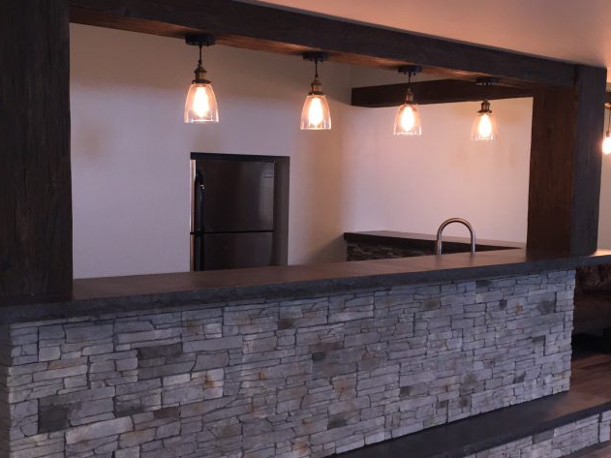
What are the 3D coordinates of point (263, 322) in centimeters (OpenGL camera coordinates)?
(-17, -37, -314)

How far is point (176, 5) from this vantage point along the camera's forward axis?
2.87 m

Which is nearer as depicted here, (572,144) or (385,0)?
(385,0)

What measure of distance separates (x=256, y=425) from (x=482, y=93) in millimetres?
3393

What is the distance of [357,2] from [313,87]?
736mm

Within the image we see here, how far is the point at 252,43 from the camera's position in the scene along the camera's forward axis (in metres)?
3.22

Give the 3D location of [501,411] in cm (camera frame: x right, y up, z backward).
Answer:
(106, -98, -424)

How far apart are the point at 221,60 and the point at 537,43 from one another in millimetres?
2524

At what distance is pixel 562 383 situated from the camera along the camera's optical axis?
4.67 metres

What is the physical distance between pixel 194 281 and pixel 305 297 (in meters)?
0.50

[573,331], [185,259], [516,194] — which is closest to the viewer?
[185,259]

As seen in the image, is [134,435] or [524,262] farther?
[524,262]

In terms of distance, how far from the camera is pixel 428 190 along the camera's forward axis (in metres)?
7.67

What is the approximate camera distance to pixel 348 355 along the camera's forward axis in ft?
11.4

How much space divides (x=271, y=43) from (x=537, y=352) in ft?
7.88

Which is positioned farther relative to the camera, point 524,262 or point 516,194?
point 516,194

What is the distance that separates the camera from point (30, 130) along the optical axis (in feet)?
8.23

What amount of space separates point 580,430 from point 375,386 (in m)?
1.50

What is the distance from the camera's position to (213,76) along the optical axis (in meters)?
5.62

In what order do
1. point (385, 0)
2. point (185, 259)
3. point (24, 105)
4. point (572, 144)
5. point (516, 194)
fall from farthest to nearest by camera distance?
1. point (516, 194)
2. point (185, 259)
3. point (572, 144)
4. point (385, 0)
5. point (24, 105)

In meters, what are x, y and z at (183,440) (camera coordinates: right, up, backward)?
(-0.46, -0.79, -2.92)

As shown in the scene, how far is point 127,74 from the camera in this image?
5.01 meters

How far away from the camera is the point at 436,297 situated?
3.85 m
